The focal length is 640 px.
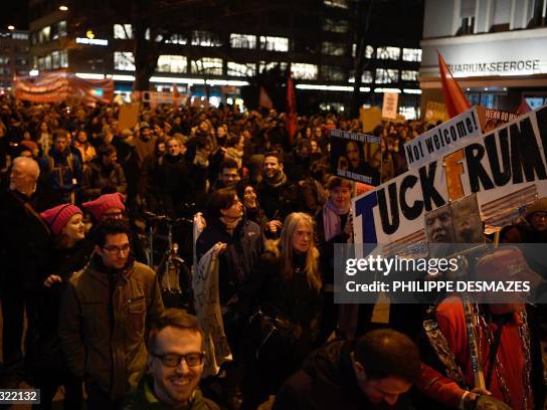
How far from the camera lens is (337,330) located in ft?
17.1

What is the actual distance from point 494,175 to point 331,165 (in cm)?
211

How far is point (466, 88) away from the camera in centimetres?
3010

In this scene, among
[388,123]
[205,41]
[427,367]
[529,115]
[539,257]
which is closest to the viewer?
[427,367]

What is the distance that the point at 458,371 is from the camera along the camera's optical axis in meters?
3.13

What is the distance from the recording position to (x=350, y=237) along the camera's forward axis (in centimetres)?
531

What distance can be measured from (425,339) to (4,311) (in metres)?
3.75

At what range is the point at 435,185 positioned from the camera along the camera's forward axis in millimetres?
4164

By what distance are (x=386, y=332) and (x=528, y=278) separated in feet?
3.74

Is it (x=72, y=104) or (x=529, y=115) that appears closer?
(x=529, y=115)

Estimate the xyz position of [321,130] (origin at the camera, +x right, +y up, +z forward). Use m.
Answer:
(1.13, 1.77, 15.07)

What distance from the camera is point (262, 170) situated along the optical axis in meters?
7.28

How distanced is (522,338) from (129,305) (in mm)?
2181

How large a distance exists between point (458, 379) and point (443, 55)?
3103 centimetres

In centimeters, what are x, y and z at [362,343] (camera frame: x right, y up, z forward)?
(35, -54, 250)

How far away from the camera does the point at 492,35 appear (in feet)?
94.5

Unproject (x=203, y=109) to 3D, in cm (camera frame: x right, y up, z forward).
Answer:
(-304, 418, 2777)

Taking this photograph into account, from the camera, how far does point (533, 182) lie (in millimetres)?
3892

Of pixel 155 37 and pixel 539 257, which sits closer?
pixel 539 257

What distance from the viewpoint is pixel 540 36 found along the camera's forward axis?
26538 mm

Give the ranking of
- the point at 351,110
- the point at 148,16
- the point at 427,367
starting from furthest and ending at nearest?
the point at 351,110, the point at 148,16, the point at 427,367

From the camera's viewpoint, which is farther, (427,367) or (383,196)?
(383,196)

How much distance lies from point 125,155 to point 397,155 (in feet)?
16.6
